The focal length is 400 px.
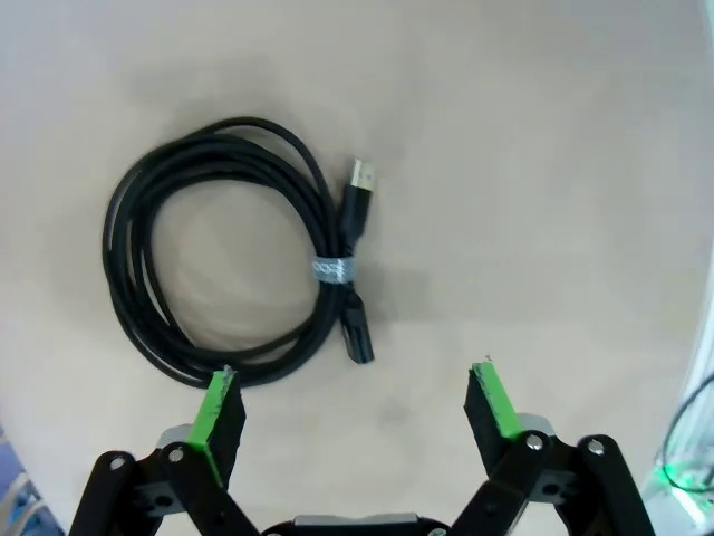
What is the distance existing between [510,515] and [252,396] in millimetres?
185

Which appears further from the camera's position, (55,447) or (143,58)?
(55,447)

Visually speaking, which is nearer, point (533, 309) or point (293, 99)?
point (293, 99)

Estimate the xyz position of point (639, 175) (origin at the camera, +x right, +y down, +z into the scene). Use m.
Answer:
(0.153, -0.053, 0.176)

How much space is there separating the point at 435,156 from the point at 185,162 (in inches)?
4.75

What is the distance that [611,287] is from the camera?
0.19 m

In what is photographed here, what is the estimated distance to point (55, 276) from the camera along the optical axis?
21.8 cm

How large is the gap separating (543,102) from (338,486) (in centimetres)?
26.0

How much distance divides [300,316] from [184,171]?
0.315 feet

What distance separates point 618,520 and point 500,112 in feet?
0.57

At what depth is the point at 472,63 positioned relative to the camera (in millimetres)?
169

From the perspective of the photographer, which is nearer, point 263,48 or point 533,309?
point 263,48

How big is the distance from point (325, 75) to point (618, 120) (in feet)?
0.50

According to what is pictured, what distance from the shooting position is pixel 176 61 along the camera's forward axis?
0.580 ft

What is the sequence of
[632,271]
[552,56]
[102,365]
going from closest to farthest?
[552,56] → [632,271] → [102,365]

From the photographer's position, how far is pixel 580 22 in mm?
156

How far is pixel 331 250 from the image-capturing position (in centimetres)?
18.4

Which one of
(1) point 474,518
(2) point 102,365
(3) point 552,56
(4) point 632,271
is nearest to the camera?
(1) point 474,518

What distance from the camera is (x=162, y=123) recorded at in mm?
187

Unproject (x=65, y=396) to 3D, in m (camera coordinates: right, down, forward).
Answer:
(-0.228, 0.096, 0.249)

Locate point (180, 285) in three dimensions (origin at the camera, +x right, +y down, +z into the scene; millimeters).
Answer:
(-98, 6, 212)

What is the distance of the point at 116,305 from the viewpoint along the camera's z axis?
0.19 metres

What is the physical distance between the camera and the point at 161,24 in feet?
0.56
